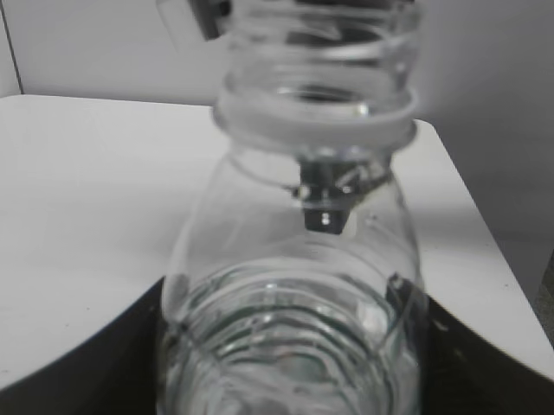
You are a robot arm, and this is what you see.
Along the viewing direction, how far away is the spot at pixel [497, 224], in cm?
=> 63.5 cm
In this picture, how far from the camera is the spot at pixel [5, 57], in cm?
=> 60.0 cm
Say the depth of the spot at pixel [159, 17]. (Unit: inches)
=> 22.2 in
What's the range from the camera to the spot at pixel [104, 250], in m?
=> 0.288 m
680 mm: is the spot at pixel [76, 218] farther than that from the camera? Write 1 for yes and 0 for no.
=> 0
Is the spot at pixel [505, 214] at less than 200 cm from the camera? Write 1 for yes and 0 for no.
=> 1
